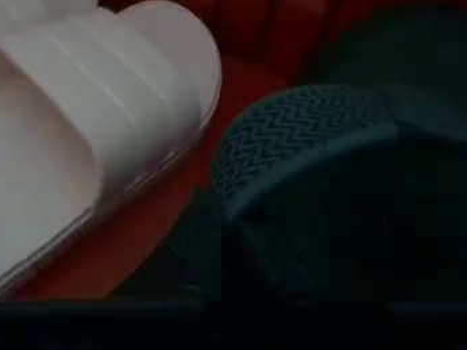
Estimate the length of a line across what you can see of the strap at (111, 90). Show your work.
Real span ≈ 8.1 cm
Endpoints: (61, 22), (161, 158)
Span in the image = √((161 - 61)² + (158 - 22)²) = 169 px
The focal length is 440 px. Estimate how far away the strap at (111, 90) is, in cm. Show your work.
Depth = focal length × real span / span in the image = 440 × 8.1 / 169 = 21.1 cm
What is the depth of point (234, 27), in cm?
27.3
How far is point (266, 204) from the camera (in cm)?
9.5
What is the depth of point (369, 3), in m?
0.224
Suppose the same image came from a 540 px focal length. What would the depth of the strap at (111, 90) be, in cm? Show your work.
Depth = focal length × real span / span in the image = 540 × 8.1 / 169 = 25.9 cm
